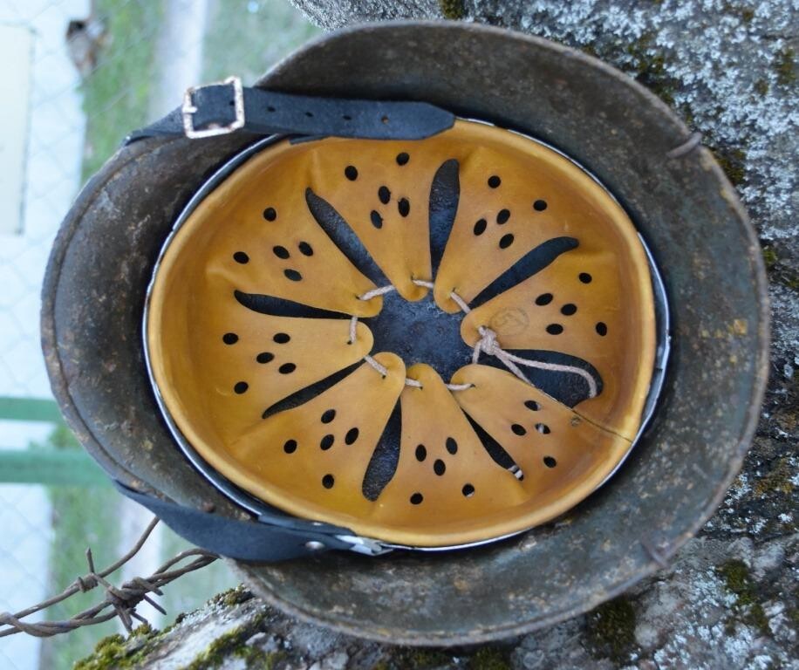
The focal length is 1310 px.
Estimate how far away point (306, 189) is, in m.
0.562
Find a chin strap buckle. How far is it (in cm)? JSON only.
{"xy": [214, 126], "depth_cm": 48.4}
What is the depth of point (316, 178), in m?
0.552
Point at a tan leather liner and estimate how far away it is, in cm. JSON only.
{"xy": [356, 411], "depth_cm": 57.1}
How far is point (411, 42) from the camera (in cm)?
49.0
